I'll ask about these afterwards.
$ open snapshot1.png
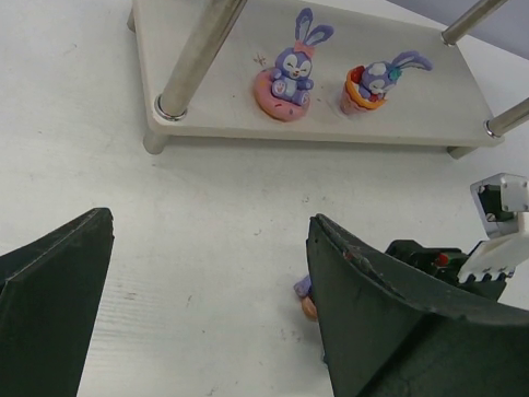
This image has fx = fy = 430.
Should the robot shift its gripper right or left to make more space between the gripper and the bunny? left
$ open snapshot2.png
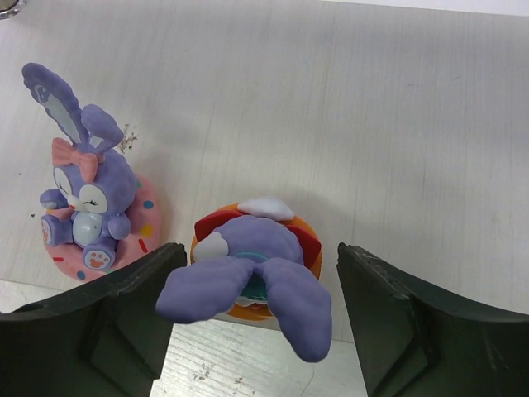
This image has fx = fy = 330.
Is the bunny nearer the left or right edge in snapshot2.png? left
